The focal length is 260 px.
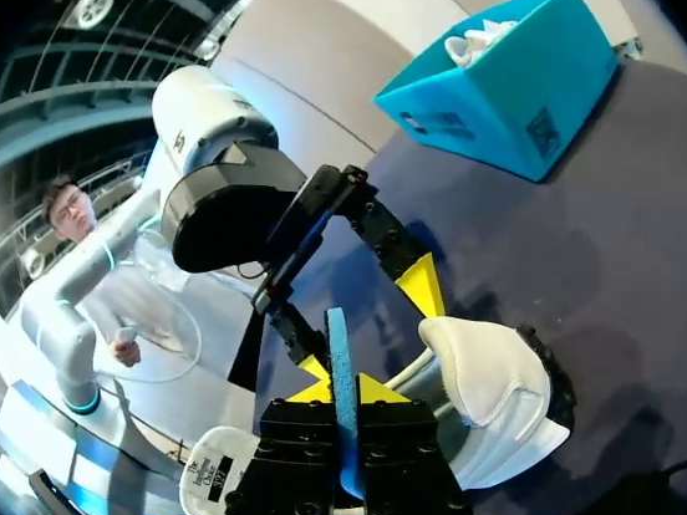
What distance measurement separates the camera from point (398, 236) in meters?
0.15

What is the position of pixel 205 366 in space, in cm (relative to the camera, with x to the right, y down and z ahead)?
(-44.2, 33.7, 70.1)

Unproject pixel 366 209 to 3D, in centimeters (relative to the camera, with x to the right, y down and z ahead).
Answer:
(1.4, -3.1, 16.5)

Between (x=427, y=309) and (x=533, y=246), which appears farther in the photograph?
(x=533, y=246)

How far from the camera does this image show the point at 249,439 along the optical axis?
0.13 meters

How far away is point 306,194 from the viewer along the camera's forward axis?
0.533 feet

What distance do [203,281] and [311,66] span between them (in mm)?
1387

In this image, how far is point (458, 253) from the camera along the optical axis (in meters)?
0.27

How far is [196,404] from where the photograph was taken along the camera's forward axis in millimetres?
1624

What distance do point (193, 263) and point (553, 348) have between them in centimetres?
25.0

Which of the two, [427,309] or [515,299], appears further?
[515,299]

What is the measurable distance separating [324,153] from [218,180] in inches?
68.52

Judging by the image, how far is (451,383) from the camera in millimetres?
77

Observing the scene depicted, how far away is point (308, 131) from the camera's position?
5.354ft

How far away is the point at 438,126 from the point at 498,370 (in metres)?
0.35

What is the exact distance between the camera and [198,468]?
10.3cm

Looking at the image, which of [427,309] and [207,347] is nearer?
[427,309]
